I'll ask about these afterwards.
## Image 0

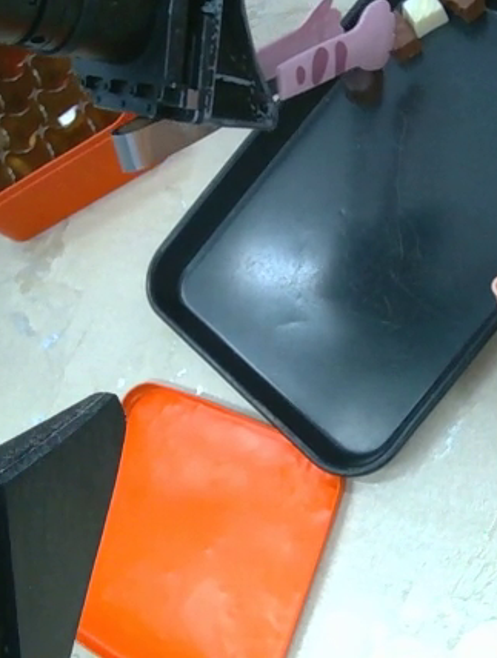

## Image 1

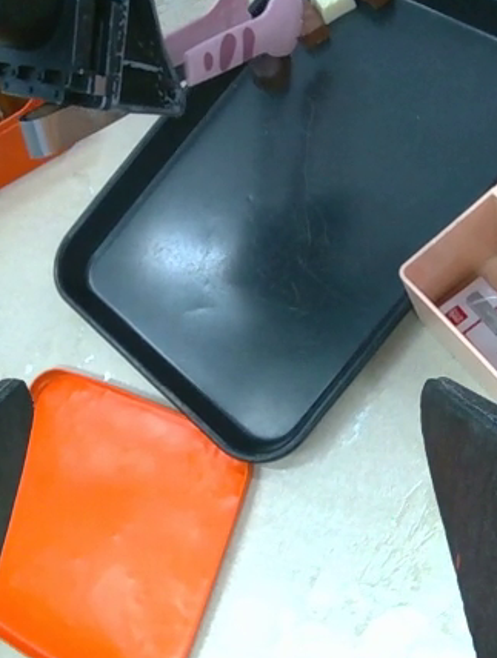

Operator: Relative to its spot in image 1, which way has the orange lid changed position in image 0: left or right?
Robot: right
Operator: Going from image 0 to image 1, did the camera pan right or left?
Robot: right
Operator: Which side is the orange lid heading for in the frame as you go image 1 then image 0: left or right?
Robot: right
